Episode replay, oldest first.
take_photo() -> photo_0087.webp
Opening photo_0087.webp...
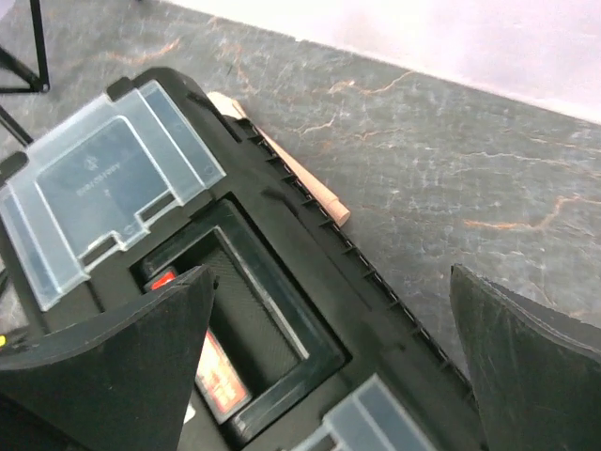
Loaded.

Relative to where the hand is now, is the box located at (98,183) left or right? Left.
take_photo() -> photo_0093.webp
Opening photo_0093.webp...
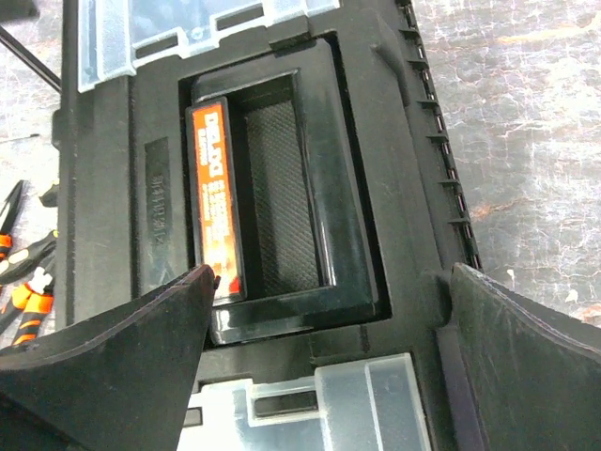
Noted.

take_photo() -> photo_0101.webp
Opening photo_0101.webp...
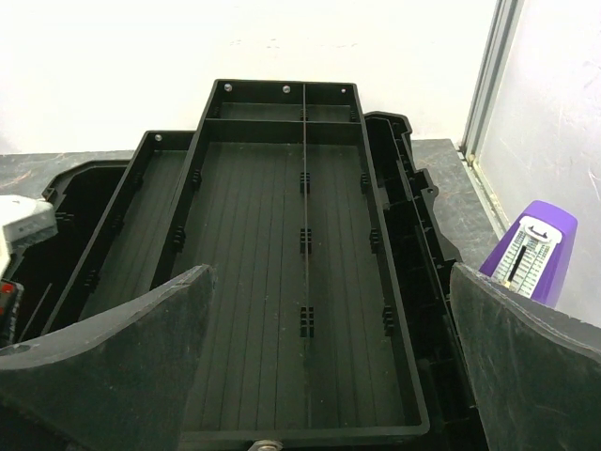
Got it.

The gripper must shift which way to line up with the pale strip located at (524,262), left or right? Right.
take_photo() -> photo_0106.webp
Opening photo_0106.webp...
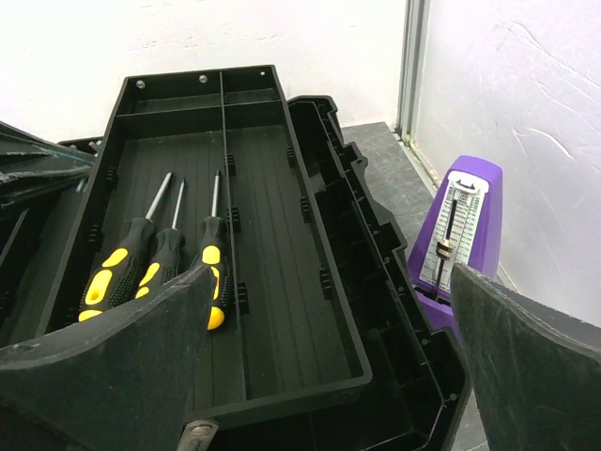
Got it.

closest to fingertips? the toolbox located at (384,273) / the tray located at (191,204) The toolbox.
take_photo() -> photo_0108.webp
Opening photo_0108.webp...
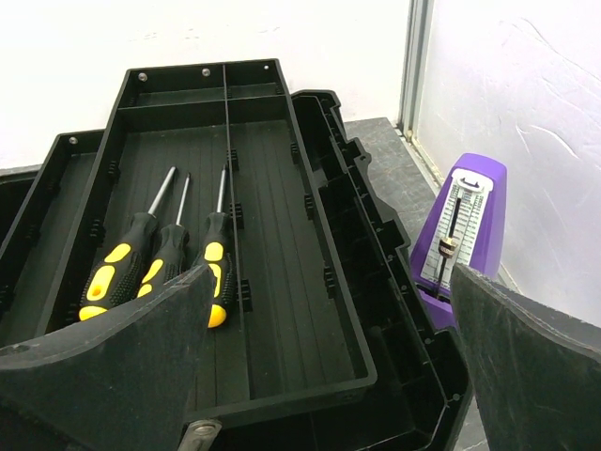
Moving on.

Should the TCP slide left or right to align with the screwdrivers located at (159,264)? Left.
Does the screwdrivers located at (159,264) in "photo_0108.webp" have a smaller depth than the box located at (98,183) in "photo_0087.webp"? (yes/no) Yes.
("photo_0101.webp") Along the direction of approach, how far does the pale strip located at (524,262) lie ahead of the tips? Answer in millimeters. 108 mm.
